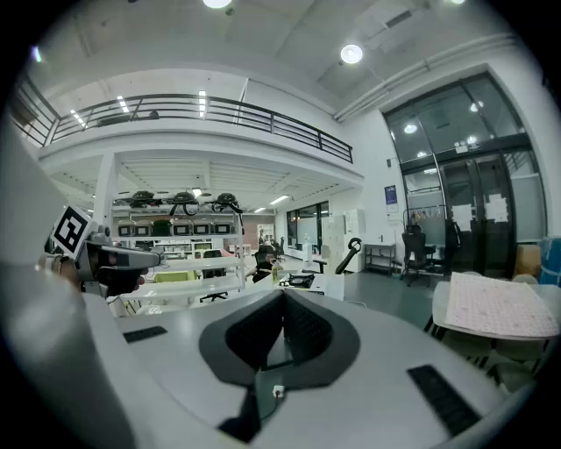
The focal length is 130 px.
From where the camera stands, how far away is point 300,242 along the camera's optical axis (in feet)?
19.996

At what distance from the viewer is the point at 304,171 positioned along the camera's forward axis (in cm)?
253.0

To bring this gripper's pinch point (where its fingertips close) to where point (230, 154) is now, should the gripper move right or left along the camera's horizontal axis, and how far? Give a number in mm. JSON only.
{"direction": "left", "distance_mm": 793}

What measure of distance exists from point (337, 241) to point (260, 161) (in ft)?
9.785

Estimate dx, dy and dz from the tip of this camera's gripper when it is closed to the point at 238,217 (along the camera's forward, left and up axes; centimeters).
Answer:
(179.0, 66.2, 17.0)

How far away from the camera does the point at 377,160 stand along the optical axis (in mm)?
2923

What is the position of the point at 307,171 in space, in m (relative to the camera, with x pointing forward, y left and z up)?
(2.536, -0.465, 1.096)

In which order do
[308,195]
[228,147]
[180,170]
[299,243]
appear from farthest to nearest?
1. [299,243]
2. [308,195]
3. [180,170]
4. [228,147]

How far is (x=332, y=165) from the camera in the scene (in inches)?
109.31

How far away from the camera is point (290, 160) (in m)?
2.248

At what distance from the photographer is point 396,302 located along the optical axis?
60.23 inches

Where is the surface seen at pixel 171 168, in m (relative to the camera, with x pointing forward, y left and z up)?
(2.279, 2.499, 1.265)

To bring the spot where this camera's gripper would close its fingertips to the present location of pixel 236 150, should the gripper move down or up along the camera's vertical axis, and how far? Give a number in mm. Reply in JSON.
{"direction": "up", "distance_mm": 1202}

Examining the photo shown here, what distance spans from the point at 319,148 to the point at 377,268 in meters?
3.286

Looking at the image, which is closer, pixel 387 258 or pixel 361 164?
pixel 387 258

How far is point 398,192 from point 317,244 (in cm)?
348.6

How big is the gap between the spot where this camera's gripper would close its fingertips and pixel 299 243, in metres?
6.085

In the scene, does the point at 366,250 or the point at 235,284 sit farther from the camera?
the point at 366,250

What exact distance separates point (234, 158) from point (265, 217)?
462.9 centimetres

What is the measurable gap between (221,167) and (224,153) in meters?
1.017

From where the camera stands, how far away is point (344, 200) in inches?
154.49

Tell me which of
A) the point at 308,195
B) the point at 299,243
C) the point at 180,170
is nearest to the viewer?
the point at 180,170

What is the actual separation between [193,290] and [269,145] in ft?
8.527

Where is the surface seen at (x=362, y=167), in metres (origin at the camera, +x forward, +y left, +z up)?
(3.332, -2.263, 1.676)

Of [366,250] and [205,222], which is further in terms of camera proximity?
[366,250]

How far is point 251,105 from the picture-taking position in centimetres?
204.1

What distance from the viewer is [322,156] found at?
2502 millimetres
